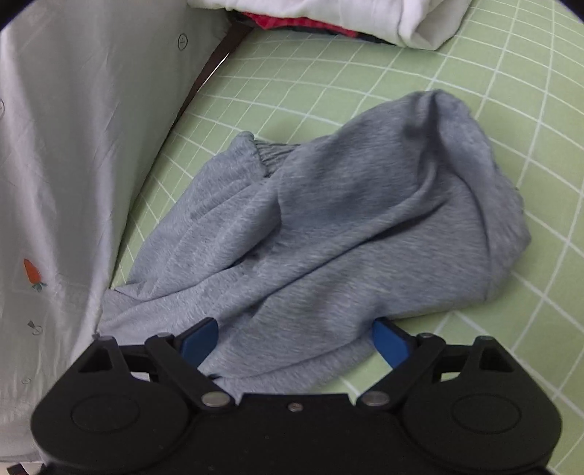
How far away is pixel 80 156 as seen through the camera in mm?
252

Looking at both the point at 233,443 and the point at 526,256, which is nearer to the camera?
the point at 233,443

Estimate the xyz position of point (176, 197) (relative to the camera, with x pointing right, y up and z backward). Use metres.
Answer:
(-0.150, 0.068, -0.308)

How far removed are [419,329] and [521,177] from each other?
0.377 feet

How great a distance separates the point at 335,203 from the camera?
140 mm

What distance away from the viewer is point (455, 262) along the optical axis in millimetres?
112

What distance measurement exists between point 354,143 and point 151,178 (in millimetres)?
354

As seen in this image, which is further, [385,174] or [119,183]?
[119,183]

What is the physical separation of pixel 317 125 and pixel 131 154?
0.27m

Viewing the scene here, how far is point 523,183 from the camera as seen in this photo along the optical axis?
0.12 m

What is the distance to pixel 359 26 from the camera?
0.17m

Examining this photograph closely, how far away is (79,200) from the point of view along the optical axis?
0.930 feet

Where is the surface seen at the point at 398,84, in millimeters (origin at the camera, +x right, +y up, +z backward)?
(83, 139, -182)

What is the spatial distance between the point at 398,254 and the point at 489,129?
12.0 cm

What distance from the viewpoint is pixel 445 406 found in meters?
0.05

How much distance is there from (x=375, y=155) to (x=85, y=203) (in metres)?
0.38

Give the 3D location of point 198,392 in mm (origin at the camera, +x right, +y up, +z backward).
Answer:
(-24, -34, -57)

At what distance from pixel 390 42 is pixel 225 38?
11.59 inches

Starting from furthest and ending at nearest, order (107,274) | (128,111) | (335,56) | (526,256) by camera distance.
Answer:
(107,274) → (128,111) → (335,56) → (526,256)

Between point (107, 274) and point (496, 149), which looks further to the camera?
point (107, 274)

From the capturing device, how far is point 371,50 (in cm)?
20.4

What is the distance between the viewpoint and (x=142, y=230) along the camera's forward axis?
344 mm

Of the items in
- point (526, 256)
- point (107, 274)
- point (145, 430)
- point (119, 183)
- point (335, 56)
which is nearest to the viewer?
point (145, 430)
